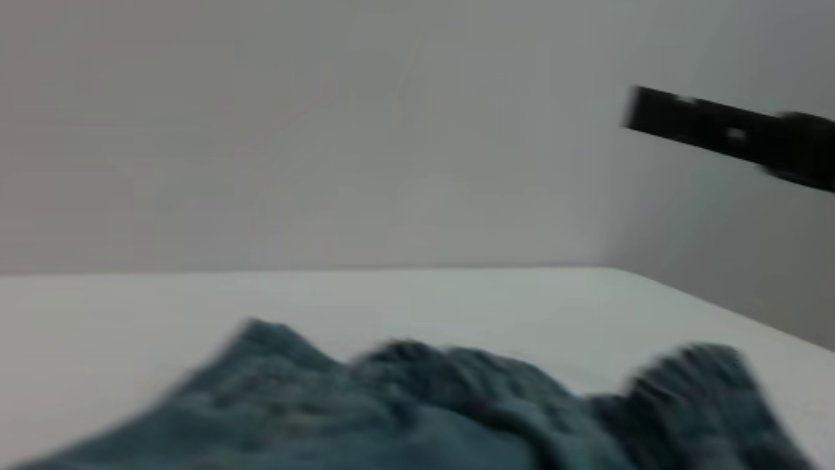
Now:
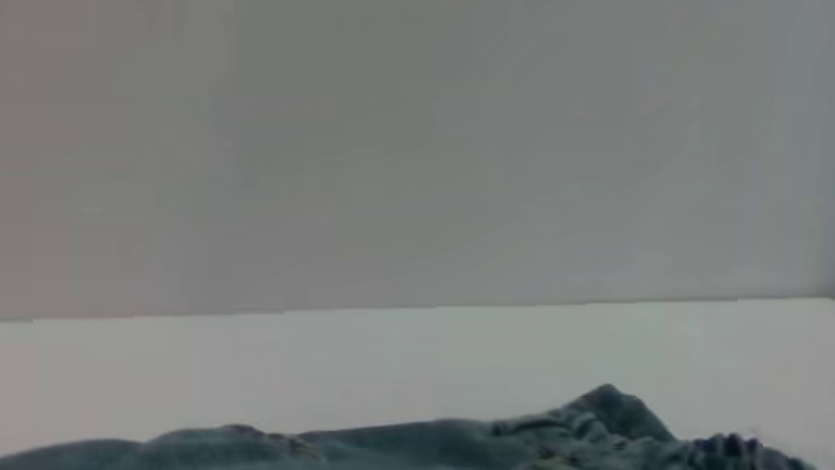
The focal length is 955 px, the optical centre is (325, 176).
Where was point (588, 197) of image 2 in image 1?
[303, 159]
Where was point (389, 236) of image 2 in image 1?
[100, 194]
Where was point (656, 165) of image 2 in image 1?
[367, 130]
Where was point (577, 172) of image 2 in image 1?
[289, 135]
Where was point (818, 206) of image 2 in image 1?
[530, 171]
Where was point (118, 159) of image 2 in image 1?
out of view
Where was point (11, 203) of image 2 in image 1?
out of view
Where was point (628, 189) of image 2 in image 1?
[342, 152]
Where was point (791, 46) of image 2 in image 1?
[484, 22]
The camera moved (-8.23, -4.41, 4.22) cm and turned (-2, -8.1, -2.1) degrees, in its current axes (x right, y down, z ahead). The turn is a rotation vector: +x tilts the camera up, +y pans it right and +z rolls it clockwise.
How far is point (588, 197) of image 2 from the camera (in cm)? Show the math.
Match in image 1: (303, 159)
Lens distortion: small
With the camera's turn undone = (303, 159) rotated by (2, 8.1, 2.1) degrees = (440, 127)
Disparity in x = 440 - 588 = -148 px
Pixels from centre = 440 - 325 = 115 px
Depth = (focal length · move right - pixels from centre · move ahead) / disparity = (955 · (-8.23) - 115 · 4.22) / (-148) = (-7859.65 - 485.3) / (-148) = -8344.95 / (-148) = 56.4 cm
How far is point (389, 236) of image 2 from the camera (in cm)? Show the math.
Match in image 1: (100, 194)
Lens distortion: small
With the camera's turn undone = (100, 194) rotated by (2, 8.1, 2.1) degrees = (239, 155)
Disparity in x = 239 - 389 = -150 px
Pixels from centre = 239 - 325 = -86 px
Depth = (focal length · move right - pixels from centre · move ahead) / disparity = (955 · (-8.23) - (-86) · 4.22) / (-150) = (-7859.65 - (-362.92)) / (-150) = -7496.73 / (-150) = 50.0 cm
